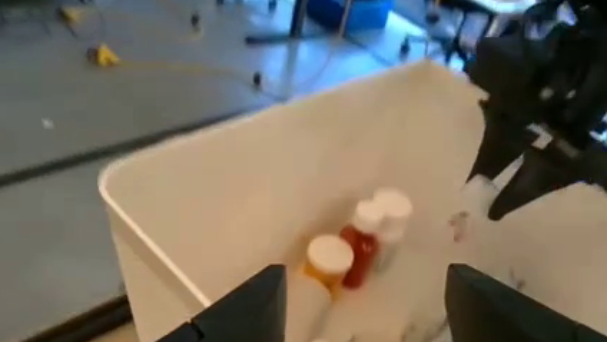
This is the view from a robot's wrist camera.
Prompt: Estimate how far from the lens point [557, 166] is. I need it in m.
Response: Roughly 0.329 meters from the viewpoint.

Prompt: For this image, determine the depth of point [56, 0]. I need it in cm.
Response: It's about 278.5 centimeters away.

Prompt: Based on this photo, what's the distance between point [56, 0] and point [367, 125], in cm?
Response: About 289.8 centimeters.

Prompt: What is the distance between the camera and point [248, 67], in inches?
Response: Roughly 104.9 inches.

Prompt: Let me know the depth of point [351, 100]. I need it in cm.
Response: Depth: 42.9 centimeters.

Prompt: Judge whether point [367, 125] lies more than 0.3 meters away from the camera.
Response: Yes

